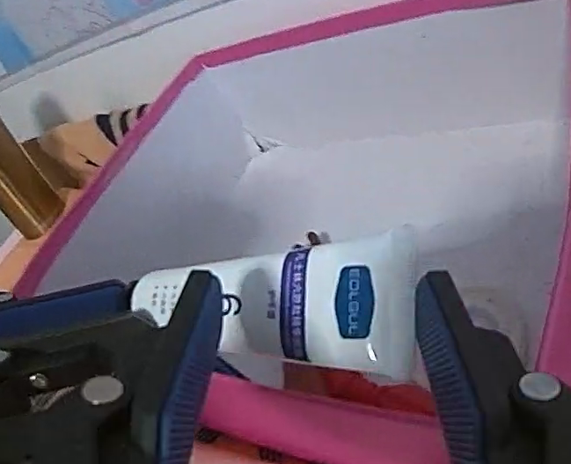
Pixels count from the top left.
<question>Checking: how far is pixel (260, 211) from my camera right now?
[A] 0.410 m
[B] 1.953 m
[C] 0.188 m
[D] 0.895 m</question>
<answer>A</answer>
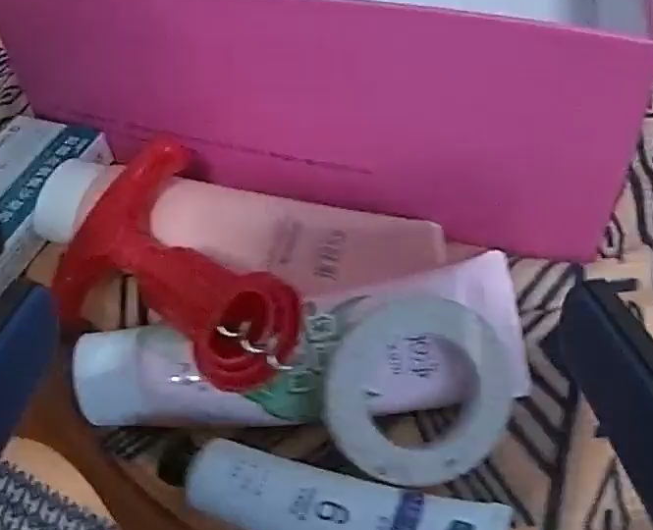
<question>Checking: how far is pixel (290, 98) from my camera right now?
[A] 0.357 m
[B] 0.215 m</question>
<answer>B</answer>
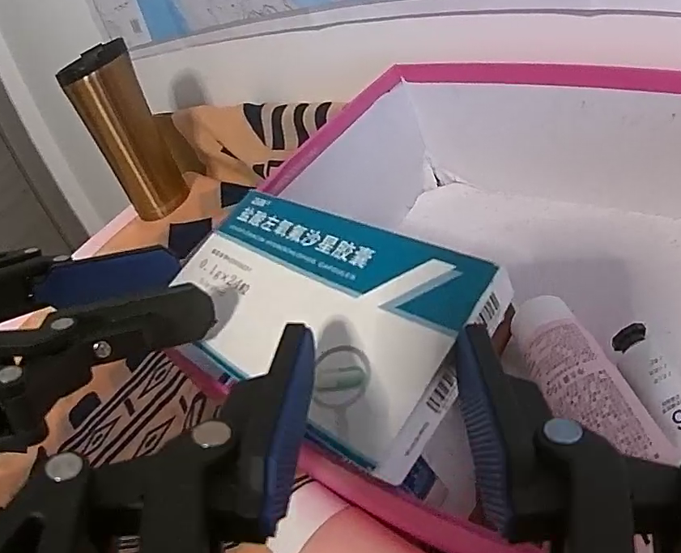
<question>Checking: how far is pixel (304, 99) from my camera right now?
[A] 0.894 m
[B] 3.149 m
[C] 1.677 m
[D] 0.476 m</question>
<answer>D</answer>
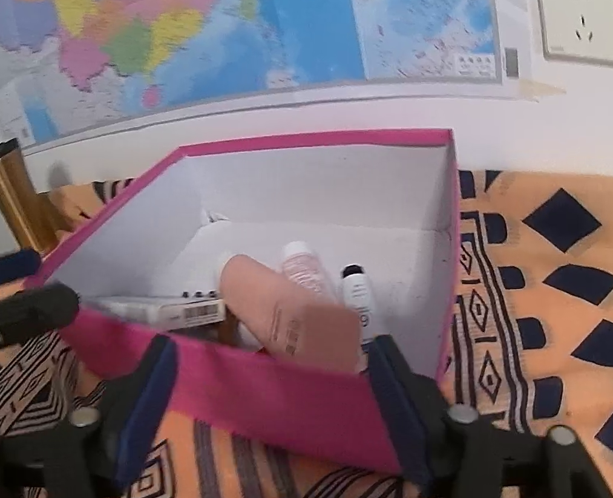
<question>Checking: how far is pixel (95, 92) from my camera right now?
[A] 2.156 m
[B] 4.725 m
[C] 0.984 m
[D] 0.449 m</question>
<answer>D</answer>
